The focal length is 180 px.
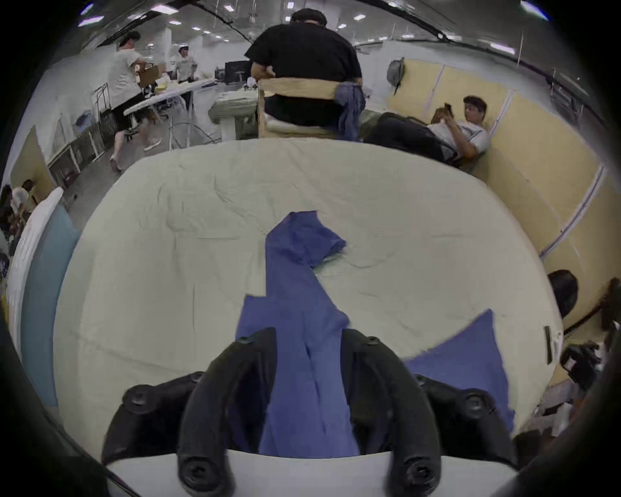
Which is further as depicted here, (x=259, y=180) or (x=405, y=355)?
(x=259, y=180)

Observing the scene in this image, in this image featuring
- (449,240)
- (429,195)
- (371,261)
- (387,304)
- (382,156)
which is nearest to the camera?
(387,304)

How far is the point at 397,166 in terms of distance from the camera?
597 mm

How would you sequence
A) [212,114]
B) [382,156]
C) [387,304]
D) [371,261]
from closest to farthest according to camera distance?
[387,304]
[371,261]
[382,156]
[212,114]

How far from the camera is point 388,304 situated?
0.281 meters

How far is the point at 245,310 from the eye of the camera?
24.9 cm

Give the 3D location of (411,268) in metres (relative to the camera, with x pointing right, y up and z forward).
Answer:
(0.199, -0.038, 0.329)

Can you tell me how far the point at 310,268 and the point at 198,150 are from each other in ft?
1.955

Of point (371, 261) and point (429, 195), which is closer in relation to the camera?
point (371, 261)

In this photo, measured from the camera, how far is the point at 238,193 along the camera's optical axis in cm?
39.3

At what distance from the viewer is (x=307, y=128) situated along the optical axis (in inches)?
34.32

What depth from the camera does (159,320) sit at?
213 mm

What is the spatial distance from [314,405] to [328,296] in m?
0.162

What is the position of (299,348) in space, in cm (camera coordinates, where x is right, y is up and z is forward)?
(-1.5, -13.4, 22.5)

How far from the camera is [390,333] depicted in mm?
253

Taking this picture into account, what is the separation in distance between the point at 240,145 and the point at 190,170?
0.654ft

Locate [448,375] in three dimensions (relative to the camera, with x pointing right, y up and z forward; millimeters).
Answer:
(238, -218, 208)

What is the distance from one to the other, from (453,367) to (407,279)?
0.196 metres

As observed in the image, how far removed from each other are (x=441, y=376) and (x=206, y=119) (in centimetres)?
218.9

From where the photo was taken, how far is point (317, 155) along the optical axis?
0.545m

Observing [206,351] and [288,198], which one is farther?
[288,198]

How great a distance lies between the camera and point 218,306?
24.6cm

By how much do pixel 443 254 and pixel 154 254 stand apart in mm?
629
